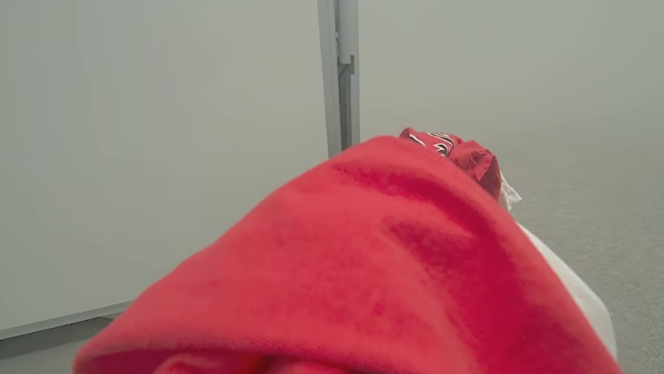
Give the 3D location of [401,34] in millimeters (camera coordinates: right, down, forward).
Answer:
(130, -284, 769)

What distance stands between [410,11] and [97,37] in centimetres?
51.0

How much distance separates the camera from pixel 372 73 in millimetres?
786

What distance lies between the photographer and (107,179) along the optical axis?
0.71m

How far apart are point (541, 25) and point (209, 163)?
0.72 metres

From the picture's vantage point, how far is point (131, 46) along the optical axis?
645 millimetres

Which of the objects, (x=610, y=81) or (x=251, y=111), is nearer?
(x=251, y=111)

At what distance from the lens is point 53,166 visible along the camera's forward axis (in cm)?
68.0

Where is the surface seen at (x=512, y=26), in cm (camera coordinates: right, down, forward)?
(36.7, -32.8, 82.3)

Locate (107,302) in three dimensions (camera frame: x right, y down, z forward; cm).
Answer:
(-41.2, 21.3, 80.1)

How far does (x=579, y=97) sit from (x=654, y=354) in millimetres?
866

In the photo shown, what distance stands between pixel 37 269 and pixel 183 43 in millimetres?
454

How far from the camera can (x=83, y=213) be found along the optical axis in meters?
0.72

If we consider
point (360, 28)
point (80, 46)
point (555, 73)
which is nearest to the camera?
point (80, 46)

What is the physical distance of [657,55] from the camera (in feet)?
3.17

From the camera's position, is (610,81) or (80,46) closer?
(80,46)

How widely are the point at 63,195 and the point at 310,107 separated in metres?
0.43

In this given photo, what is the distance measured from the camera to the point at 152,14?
637 millimetres

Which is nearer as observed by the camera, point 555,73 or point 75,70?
point 75,70

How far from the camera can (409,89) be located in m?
0.82

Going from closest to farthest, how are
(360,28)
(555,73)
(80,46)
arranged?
(80,46)
(360,28)
(555,73)

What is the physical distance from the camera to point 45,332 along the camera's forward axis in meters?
0.84

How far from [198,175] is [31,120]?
0.25 metres
